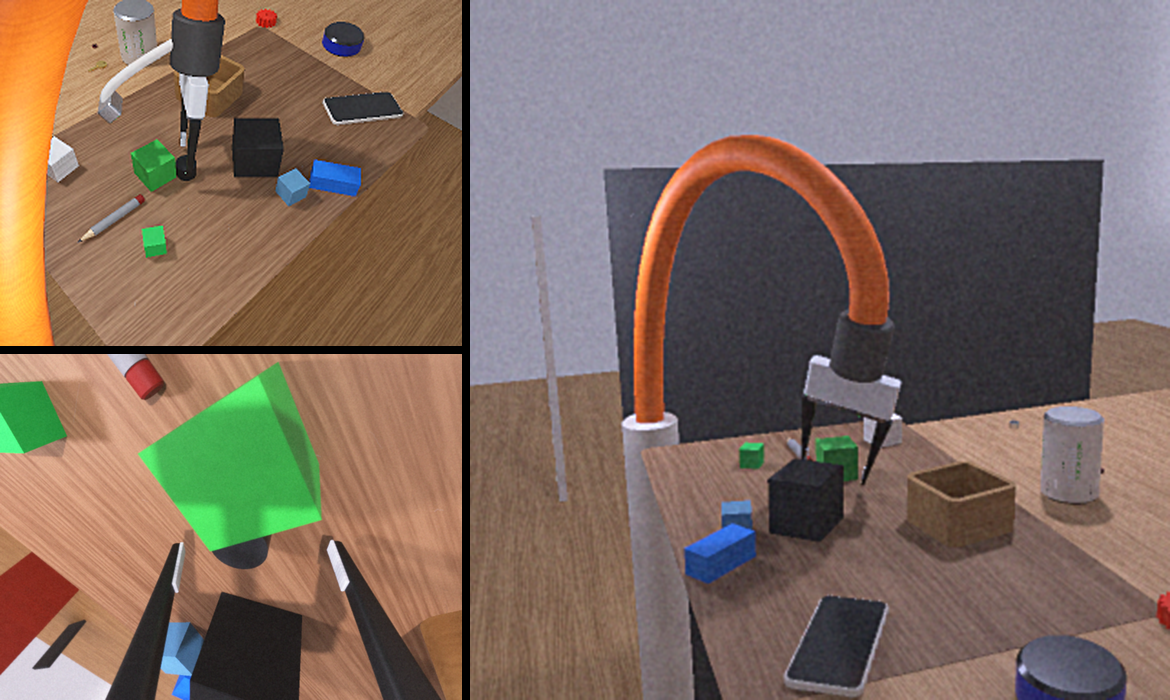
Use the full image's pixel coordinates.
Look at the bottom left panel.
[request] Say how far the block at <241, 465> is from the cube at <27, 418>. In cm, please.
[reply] The estimated distance from the cube at <27, 418> to the block at <241, 465> is 12.4 cm.
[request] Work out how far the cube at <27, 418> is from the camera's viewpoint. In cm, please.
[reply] Looking through the camera, the cube at <27, 418> is about 12.7 cm away.
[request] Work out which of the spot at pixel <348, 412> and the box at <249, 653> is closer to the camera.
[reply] In the comparison between the spot at pixel <348, 412> and the box at <249, 653>, the closer to the camera is the spot at pixel <348, 412>.
